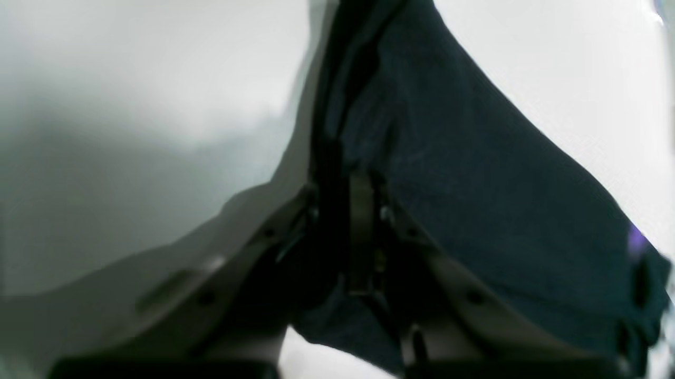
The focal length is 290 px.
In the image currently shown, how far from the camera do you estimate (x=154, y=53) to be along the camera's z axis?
11.6cm

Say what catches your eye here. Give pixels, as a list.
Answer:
- cloth (475, 183)

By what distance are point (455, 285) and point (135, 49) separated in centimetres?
14.2

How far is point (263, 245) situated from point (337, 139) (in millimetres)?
65

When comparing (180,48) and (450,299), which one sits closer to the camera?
(450,299)

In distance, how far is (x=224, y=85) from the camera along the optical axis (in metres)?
0.128

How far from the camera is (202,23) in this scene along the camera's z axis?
12.3 centimetres

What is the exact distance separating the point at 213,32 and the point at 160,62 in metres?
0.026

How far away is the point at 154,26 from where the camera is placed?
0.379ft

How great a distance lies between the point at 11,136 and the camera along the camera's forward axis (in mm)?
100

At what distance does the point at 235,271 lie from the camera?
69 mm

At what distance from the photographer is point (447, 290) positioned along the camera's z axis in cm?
6.3

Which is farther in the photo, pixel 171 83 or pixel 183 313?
pixel 171 83

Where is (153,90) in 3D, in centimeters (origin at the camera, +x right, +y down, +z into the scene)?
(-7.8, -4.2, 11.7)

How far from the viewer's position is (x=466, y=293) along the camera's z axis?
2.49 inches

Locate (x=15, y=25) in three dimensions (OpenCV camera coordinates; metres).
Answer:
(-0.116, -0.059, 0.098)

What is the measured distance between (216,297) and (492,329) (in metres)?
0.056
